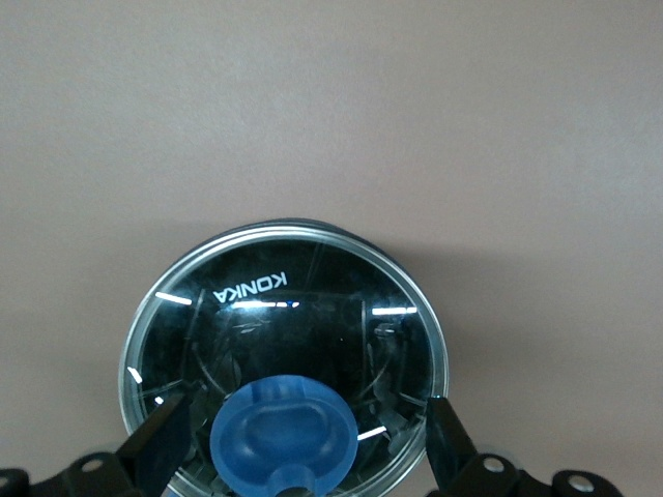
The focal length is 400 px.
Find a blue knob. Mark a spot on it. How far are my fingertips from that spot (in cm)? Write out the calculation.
Where the fingertips would meet: at (309, 404), depth: about 16.4 cm
Blue knob: at (284, 435), depth: about 16.5 cm
Forward = object depth - fingertip depth = 16.5 - 16.4 = 0.1 cm
Right of the fingertips: about -1.0 cm
Down from the fingertips: about 1.3 cm
Distance = sqrt(forward^2 + right^2 + down^2) = sqrt(0.1^2 + (-1.0)^2 + 1.3^2) = 1.6 cm
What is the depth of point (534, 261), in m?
0.303
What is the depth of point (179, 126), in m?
0.268
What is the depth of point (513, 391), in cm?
32.2
